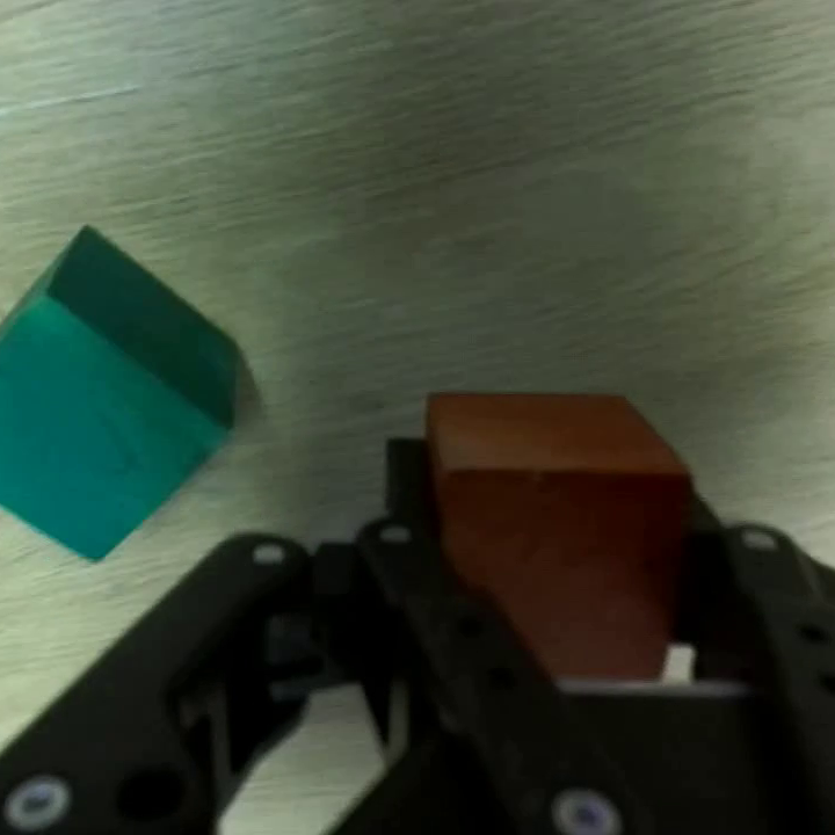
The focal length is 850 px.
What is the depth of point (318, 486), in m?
0.26
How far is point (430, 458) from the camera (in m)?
0.15
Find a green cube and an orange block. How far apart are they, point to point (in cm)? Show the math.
Green cube: at (81, 419), depth ≈ 18.5 cm
Orange block: at (560, 477), depth ≈ 13.5 cm
Gap across the image ≈ 9.3 cm
Depth gap = 18.5 - 13.5 = 5.0 cm
Straight-line distance = sqrt(gap across the image^2 + depth gap^2) = sqrt(9.3^2 + 5.0^2) = 10.6 cm
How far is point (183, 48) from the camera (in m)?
0.20
